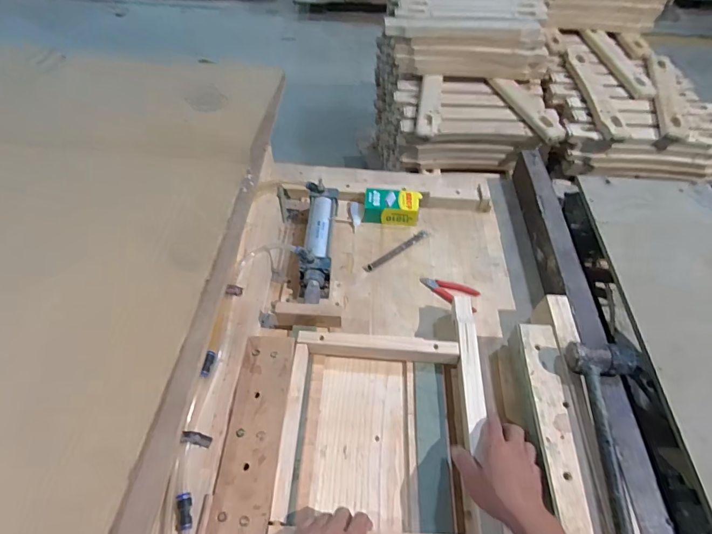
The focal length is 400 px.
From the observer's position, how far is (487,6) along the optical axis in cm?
129.3

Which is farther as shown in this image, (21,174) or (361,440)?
(21,174)

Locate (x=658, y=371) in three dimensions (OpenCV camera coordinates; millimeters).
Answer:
(450, 156, 590)

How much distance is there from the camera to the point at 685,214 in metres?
0.767

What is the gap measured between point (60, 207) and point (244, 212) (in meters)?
0.324

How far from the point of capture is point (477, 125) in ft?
4.109

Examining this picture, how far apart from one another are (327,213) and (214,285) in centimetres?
29.5

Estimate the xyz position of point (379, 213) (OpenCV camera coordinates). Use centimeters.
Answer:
(5.2, -11.9, 88.6)

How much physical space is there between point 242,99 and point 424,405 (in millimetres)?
696

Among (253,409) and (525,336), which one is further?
(525,336)

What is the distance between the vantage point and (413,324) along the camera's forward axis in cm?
76.6

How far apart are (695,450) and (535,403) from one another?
0.636ft

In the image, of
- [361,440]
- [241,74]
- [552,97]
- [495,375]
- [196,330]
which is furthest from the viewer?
[552,97]

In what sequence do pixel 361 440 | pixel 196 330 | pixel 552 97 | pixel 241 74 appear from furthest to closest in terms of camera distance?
1. pixel 552 97
2. pixel 241 74
3. pixel 361 440
4. pixel 196 330

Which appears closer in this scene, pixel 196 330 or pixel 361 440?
pixel 196 330

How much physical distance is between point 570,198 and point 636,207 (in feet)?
0.416

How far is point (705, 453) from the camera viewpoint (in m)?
0.514

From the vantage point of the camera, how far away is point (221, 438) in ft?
1.838

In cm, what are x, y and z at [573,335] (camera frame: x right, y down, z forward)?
(36.8, 11.7, 67.3)

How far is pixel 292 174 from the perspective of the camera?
998 mm

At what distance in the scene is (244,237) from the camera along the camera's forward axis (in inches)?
30.46

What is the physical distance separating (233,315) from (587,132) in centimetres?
112.6

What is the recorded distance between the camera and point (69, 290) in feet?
2.079
